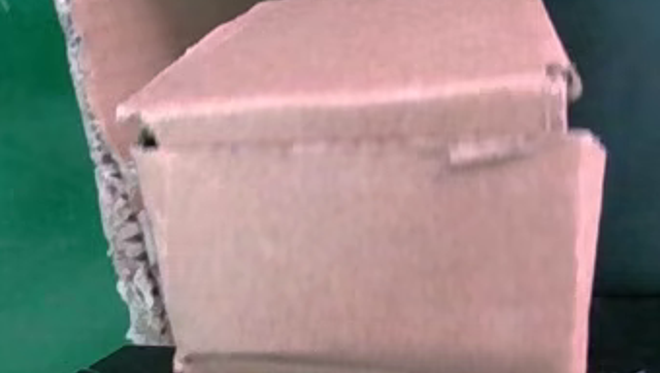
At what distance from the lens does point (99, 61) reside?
11.30 inches

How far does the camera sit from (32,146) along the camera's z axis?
1436 mm

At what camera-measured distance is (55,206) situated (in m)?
1.469

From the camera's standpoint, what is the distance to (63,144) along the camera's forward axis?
1.417 metres

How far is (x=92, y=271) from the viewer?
1495 mm

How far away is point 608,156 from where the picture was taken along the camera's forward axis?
45.9 cm

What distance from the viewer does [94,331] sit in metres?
1.549

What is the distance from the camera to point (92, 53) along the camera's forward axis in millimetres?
285

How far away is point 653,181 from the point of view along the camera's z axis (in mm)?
456
